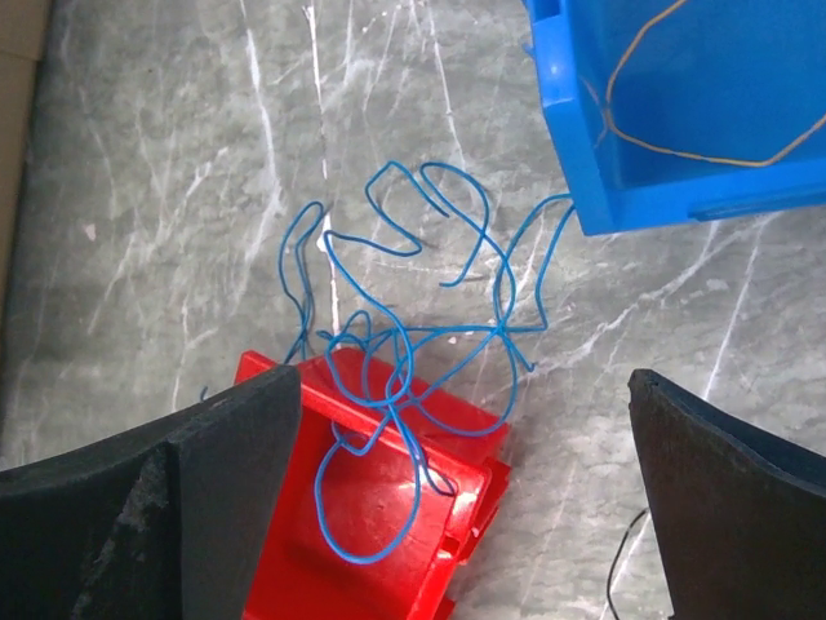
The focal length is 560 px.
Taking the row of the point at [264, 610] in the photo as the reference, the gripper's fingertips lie above it.
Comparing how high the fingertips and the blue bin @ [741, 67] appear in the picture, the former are lower.
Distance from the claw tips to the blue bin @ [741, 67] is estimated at 19 cm.
